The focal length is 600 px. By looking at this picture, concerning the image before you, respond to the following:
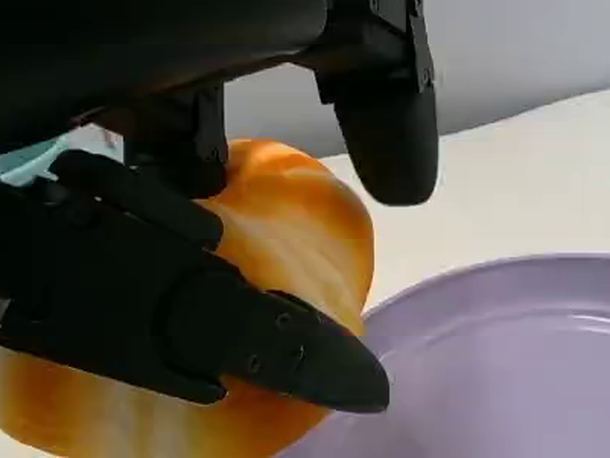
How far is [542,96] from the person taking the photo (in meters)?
0.490

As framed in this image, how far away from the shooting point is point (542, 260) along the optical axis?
0.858 ft

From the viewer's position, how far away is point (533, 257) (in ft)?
0.864

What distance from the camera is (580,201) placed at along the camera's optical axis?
348 millimetres

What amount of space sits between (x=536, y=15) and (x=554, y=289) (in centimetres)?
28.2

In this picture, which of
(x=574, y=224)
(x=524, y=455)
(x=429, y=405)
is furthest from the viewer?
(x=574, y=224)

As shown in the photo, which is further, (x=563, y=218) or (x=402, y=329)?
(x=563, y=218)

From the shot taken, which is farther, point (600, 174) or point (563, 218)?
point (600, 174)

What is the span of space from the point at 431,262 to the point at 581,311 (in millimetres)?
88

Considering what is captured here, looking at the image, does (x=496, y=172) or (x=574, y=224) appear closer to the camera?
(x=574, y=224)

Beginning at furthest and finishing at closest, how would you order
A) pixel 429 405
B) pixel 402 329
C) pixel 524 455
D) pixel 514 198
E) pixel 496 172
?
pixel 496 172, pixel 514 198, pixel 402 329, pixel 429 405, pixel 524 455

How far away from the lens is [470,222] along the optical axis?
0.352 m

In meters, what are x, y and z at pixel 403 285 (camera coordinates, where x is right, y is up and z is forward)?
(0.052, -0.029, 0.314)

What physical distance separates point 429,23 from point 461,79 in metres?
0.055

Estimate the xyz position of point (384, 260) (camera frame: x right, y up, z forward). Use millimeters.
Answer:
(44, -18, 336)

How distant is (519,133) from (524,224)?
0.139 meters

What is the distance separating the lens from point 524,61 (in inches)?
18.59

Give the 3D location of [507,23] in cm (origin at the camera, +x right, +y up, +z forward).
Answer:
(15.9, 16.2, 45.4)

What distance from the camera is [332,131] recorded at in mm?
486

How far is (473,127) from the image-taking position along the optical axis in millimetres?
499

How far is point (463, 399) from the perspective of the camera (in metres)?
0.233

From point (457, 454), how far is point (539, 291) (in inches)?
3.40

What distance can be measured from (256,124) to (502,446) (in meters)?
0.333
